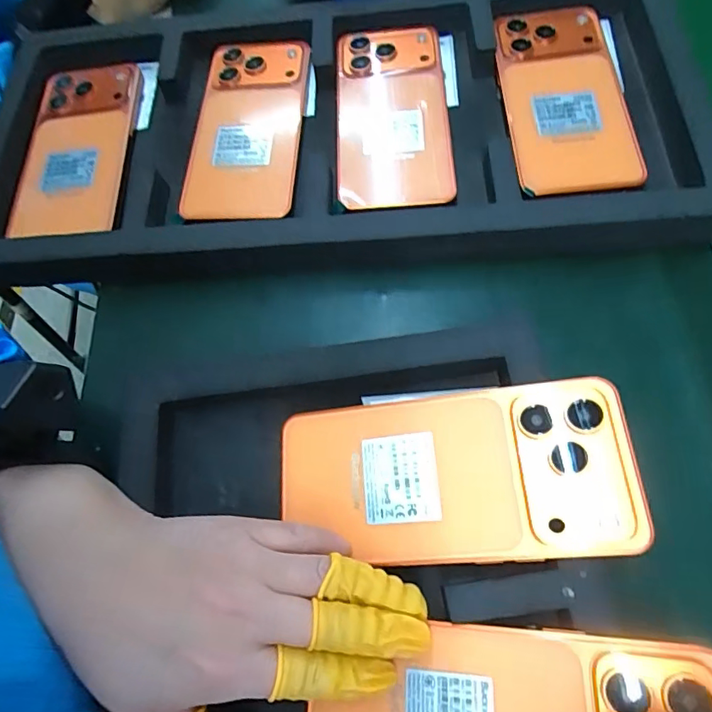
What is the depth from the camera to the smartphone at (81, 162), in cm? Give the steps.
Edges: (95, 68), (57, 235)
Actual span parallel to the image plane ≈ 12.5 cm
Span in the image = sqrt((95 - 57)^2 + (235 - 68)^2) = 171 px
Focal length ≈ 490 px
Distance = focal length * actual span / span in the image = 490 * 12.5 / 171 = 35.8 cm
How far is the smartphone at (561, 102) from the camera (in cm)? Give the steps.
Edges: (550, 9), (585, 192)
Actual span parallel to the image plane ≈ 12.6 cm
Span in the image = sqrt((585 - 550)^2 + (192 - 9)^2) = 186 px
Distance = focal length * actual span / span in the image = 490 * 12.6 / 186 = 33.2 cm
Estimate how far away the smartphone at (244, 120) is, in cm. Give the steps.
Edges: (257, 43), (233, 220)
Actual span parallel to the image plane ≈ 12.5 cm
Span in the image = sqrt((257 - 233)^2 + (220 - 43)^2) = 179 px
Distance = focal length * actual span / span in the image = 490 * 12.5 / 179 = 34.2 cm
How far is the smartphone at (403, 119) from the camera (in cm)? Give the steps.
Edges: (396, 29), (396, 207)
Actual span parallel to the image plane ≈ 12.4 cm
Span in the image = 207 - 29 = 178 px
Distance = focal length * actual span / span in the image = 490 * 12.4 / 178 = 34.1 cm
